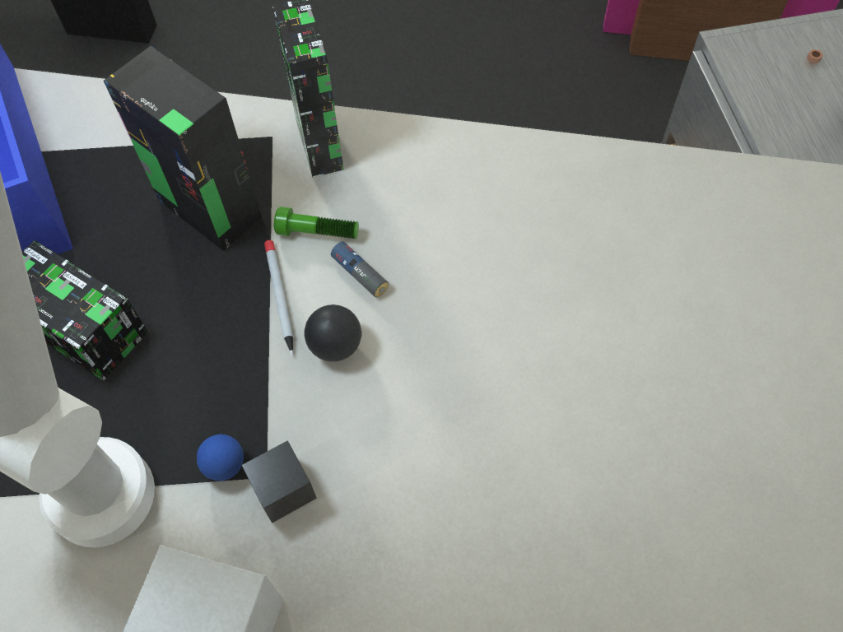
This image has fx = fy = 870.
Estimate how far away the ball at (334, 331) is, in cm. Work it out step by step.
Actual size ≈ 5.4 cm
Endpoints: (313, 353), (352, 313)
Size in the image = √((352 - 313)² + (353 - 313)²) = 56 px
Depth = focal length × actual size / size in the image = 870 × 5.4 / 56 = 83.9 cm
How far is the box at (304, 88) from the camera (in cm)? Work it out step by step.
Actual size ≈ 4.0 cm
Endpoints: (291, 91), (330, 83)
Size in the image = √((330 - 291)² + (91 - 83)²) = 40 px
Depth = focal length × actual size / size in the image = 870 × 4.0 / 40 = 87.0 cm
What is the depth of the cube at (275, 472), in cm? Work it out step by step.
Actual size ≈ 5.9 cm
Endpoints: (264, 452), (294, 509)
Size in the image = √((294 - 264)² + (509 - 452)²) = 64 px
Depth = focal length × actual size / size in the image = 870 × 5.9 / 64 = 80.2 cm
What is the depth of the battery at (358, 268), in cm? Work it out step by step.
Actual size ≈ 7.5 cm
Endpoints: (334, 246), (384, 292)
Size in the image = √((384 - 334)² + (292 - 246)²) = 68 px
Depth = focal length × actual size / size in the image = 870 × 7.5 / 68 = 96.0 cm
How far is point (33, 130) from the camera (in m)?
1.027
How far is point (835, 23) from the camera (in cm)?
118.1
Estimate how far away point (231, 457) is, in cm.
79.5
